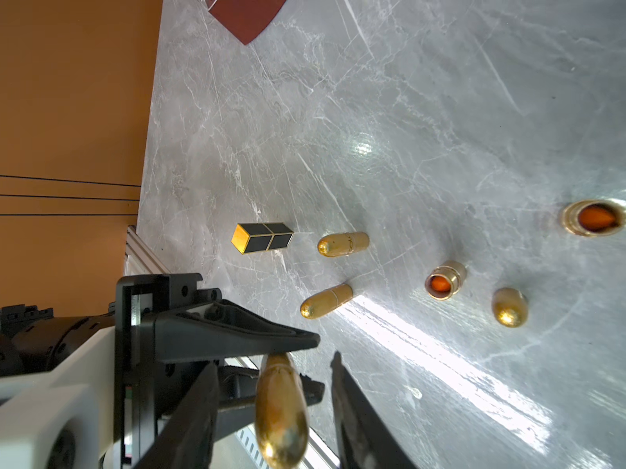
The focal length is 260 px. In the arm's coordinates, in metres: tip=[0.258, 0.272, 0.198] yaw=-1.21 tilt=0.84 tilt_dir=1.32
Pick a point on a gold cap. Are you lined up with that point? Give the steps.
Gold cap: pixel (508, 300)
Spot straight below the gripper: (418, 288)
Offset right in the image ~ 0.060 m
Offset up in the image ~ 0.006 m (measured parallel to the ground, though from here the point appears below the landing spot)
Image right, in the arm's axes = (cos(yaw), sin(yaw)) = (cos(-1.21), sin(-1.21)) = (0.353, -0.936)
Image up, in the arm's axes = (-sin(yaw), cos(yaw)) = (0.936, 0.353)
Move = offset right * image right + offset up * image up = 0.060 * (0.353, -0.936) + 0.006 * (0.936, 0.353) = (0.027, -0.054) m
Target = tip + move = (0.258, 0.272) + (0.027, -0.054) = (0.285, 0.218) m
Length of the move = sqrt(0.027**2 + (-0.054)**2) = 0.060 m
Lined up (within 0.02 m)? 0.060 >= 0.02, so no
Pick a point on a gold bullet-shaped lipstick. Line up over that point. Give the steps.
Gold bullet-shaped lipstick: pixel (281, 419)
Spot straight below the gripper: (418, 288)
Offset right in the image ~ 0.006 m (measured parallel to the ground, though from here the point appears left of the landing spot)
Offset up in the image ~ -0.011 m
Image right, in the arm's axes = (cos(yaw), sin(yaw)) = (cos(-1.21), sin(-1.21)) = (0.353, -0.936)
Image up, in the arm's axes = (-sin(yaw), cos(yaw)) = (0.936, 0.353)
Move = offset right * image right + offset up * image up = 0.006 * (0.353, -0.936) + (-0.011) * (0.936, 0.353) = (-0.008, -0.009) m
Target = tip + move = (0.258, 0.272) + (-0.008, -0.009) = (0.250, 0.263) m
Length of the move = sqrt((-0.008)**2 + (-0.009)**2) = 0.012 m
Lined up before the move (within 0.02 m)? 0.012 < 0.02, so yes
